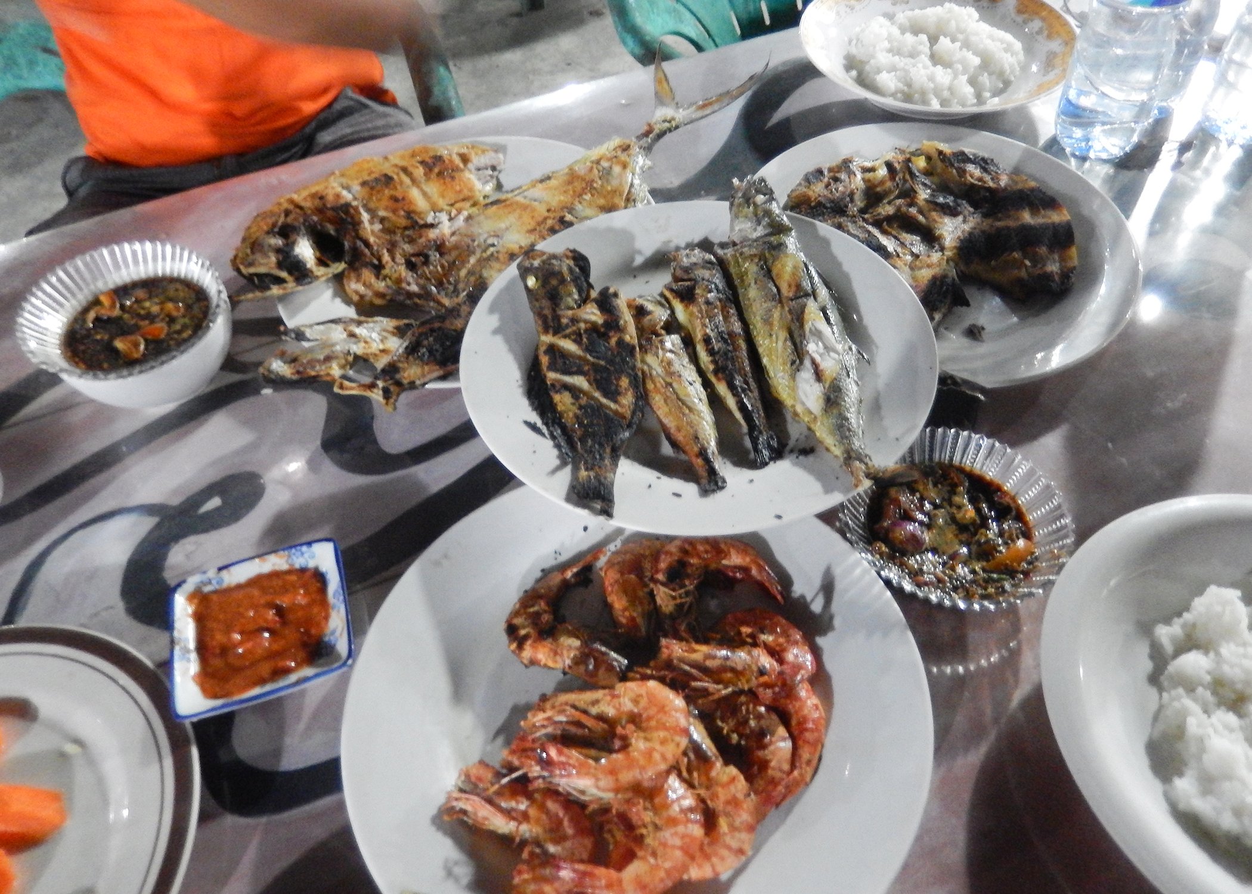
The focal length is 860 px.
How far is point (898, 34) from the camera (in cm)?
68.3
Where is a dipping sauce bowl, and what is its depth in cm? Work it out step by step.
Location: (113, 275)
Edge pixels: (20, 309), (228, 337)
Apparent span = √((228 − 20)² + (337 − 309)²) = 210 px
Physical span ≈ 12.7 cm
Distance from the camera = focal length × physical span ÷ apparent span = 860 × 12.7 ÷ 210 = 52.0 cm
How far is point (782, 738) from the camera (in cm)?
38.9
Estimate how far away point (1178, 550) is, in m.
0.400
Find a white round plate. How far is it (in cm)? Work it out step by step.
Location: (648, 450)
Edge pixels: (461, 375), (934, 378)
Apparent span = √((934 − 461)² + (378 − 375)²) = 473 px
Physical span ≈ 23.8 cm
Distance from the camera = focal length × physical span ÷ apparent span = 860 × 23.8 ÷ 473 = 43.3 cm
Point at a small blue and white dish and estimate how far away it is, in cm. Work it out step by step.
Location: (239, 574)
Edge pixels: (169, 681), (342, 576)
Apparent span = √((342 − 169)² + (681 − 576)²) = 202 px
Physical span ≈ 9.9 cm
Distance from the camera = focal length × physical span ÷ apparent span = 860 × 9.9 ÷ 202 = 42.1 cm
